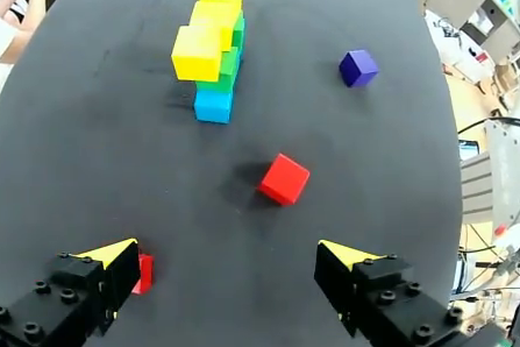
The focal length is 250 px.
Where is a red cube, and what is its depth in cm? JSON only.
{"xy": [286, 178], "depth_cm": 19.0}
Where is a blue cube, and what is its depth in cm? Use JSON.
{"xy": [213, 105], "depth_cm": 20.5}
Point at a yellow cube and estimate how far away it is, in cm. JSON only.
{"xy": [196, 52], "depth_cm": 15.0}
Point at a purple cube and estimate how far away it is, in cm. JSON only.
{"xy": [358, 68], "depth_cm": 22.2}
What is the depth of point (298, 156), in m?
0.226
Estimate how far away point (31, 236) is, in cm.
19.4
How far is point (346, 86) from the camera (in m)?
0.250
